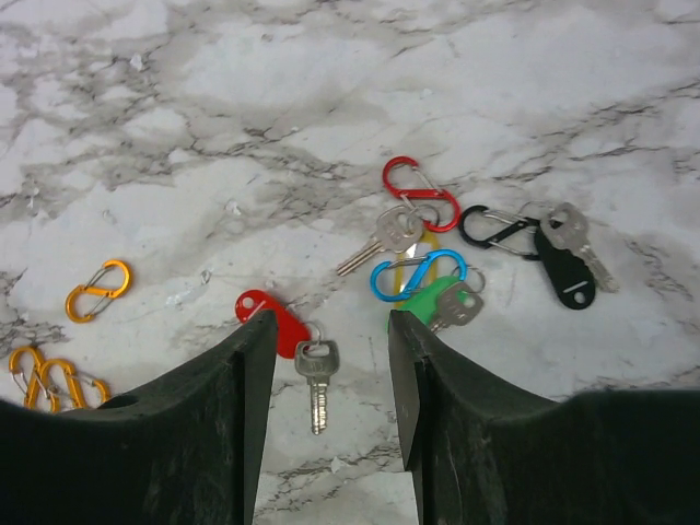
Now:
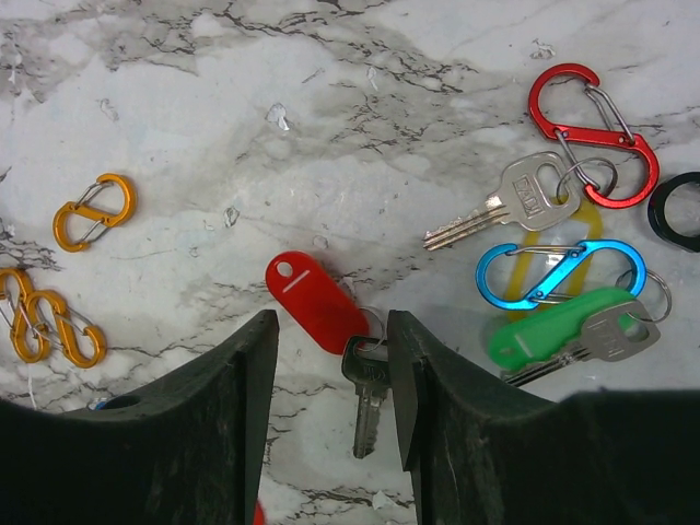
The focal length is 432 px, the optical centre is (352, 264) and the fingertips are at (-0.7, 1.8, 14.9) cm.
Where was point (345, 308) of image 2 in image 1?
[292, 324]
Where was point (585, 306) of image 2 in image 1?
[435, 289]
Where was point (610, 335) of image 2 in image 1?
[455, 306]
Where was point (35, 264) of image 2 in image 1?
[46, 340]
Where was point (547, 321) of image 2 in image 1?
[416, 303]
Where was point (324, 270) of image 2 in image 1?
[275, 301]
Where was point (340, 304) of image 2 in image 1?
[289, 322]
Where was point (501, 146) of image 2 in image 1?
[373, 206]
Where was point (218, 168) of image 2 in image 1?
[193, 246]
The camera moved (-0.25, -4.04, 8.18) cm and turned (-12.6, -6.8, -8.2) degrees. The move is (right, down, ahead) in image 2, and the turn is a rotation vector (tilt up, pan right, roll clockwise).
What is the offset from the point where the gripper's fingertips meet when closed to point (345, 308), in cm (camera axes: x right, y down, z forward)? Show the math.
Same point in image 1: (292, 324)
Lens distortion: small
Corrected for the turn = (292, 324) rotated by (12.6, 6.8, 8.2) degrees = (343, 223)
Shift in y = 223 - 308 = -85 px
Pixels from centre = 223 - 264 = -41 px
Depth = (focal length * move down - pixels from centre * move ahead) / shift = (432 * (-4.04) - (-41) * 8.18) / (-85) = (-1745.28 - (-335.38)) / (-85) = -1409.9 / (-85) = 16.6 cm
Right of the camera = (x - centre x) * depth / focal length = (345 - 352) * 16.6 / 432 = -0.3 cm
Down from the camera = (y - centre y) * depth / focal length = (308 - 264) * 16.6 / 432 = 1.7 cm
Offset = (right, down, depth) - fingertips = (-0.3, 1.7, 16.6) - (-0.7, 1.8, 14.9) = (0.4, -0.1, 1.7) cm
Would the fingertips close on that exact spot? maybe
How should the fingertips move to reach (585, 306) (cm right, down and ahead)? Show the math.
Same point in image 1: (435, 289)
Lens distortion: small
Corrected for the turn = (435, 289) rotated by (12.6, 6.8, 8.2) degrees = (493, 209)
Shift in y = 209 - 306 = -97 px
Pixels from centre = 209 - 264 = -55 px
Depth = (focal length * move down - pixels from centre * move ahead) / shift = (432 * (-4.04) - (-55) * 8.18) / (-97) = (-1745.28 - (-449.9)) / (-97) = -1295.38 / (-97) = 13.4 cm
Right of the camera = (x - centre x) * depth / focal length = (585 - 352) * 13.4 / 432 = 7.2 cm
Down from the camera = (y - centre y) * depth / focal length = (306 - 264) * 13.4 / 432 = 1.3 cm
Offset = (right, down, depth) - fingertips = (7.2, 1.3, 13.4) - (-0.7, 1.8, 14.9) = (7.9, -0.5, -1.5) cm
Would the fingertips close on that exact spot? no
